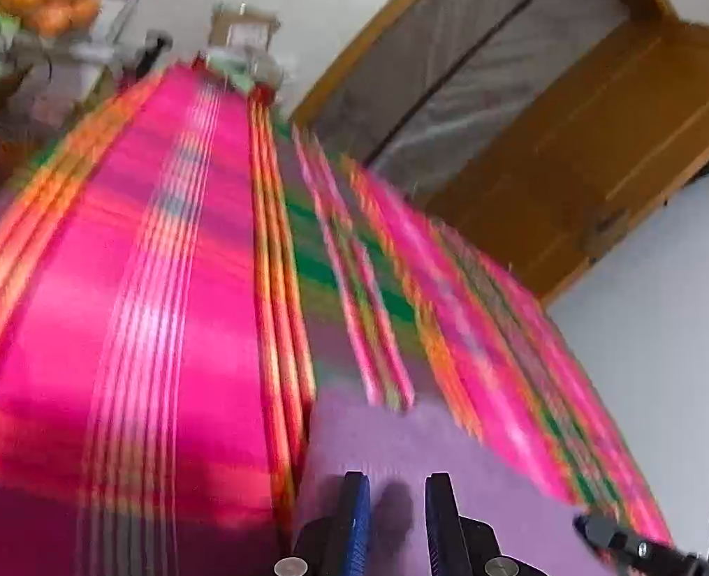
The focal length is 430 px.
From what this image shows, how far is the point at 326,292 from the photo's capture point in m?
0.282

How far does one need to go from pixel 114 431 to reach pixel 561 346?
0.684 m

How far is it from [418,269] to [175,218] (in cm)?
25.9

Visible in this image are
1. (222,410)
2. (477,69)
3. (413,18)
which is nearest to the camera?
(222,410)

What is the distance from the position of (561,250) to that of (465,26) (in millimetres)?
1142

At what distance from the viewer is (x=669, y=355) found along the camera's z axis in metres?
0.997

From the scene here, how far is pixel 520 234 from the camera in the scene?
1.415 m

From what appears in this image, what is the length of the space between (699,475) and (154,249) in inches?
48.53

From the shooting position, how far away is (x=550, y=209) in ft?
4.424

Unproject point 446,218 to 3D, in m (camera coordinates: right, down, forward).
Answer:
(0.409, -0.325, 1.916)

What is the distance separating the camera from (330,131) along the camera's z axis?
1866 millimetres

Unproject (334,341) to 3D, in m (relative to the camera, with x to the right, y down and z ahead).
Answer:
(-0.012, 0.031, 0.247)

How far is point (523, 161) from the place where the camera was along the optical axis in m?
1.638

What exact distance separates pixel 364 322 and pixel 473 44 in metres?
1.857

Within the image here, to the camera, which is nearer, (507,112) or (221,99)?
(221,99)

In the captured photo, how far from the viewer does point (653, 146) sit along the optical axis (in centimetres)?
106.4

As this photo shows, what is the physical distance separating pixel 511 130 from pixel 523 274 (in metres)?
0.924

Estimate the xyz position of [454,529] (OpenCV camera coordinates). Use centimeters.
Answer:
(2.1, 5.2, 8.0)

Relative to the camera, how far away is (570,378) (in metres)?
0.551

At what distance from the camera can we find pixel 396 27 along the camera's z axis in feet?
5.204

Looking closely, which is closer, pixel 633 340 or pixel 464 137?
pixel 633 340

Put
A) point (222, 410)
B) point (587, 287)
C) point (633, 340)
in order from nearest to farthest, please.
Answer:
point (222, 410) < point (633, 340) < point (587, 287)

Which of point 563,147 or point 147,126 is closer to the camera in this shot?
point 147,126
